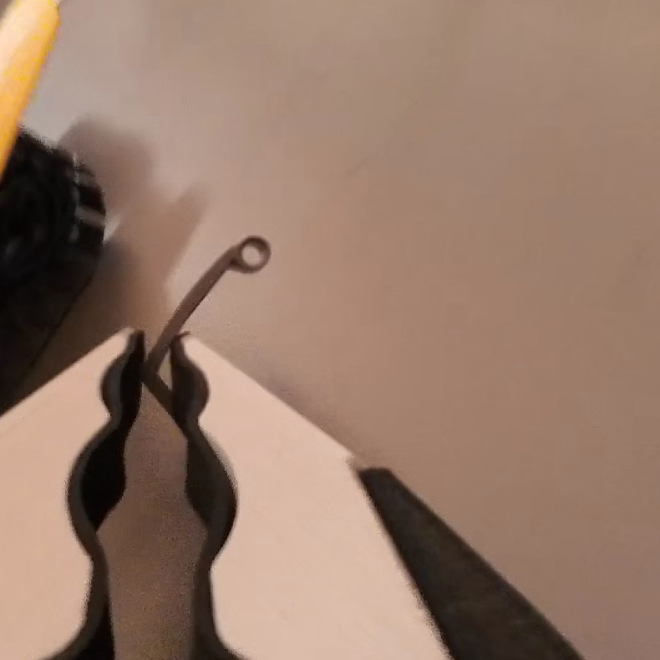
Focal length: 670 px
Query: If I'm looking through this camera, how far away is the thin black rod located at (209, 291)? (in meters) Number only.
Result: 0.200
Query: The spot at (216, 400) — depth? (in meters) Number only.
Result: 0.109
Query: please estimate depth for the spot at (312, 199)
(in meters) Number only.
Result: 0.214
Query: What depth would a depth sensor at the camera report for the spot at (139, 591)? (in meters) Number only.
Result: 0.163
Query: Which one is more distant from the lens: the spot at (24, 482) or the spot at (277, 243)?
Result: spot at (277, 243)
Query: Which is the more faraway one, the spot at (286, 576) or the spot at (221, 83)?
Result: spot at (221, 83)
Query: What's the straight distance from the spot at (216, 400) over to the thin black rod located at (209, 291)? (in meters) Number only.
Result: 0.096
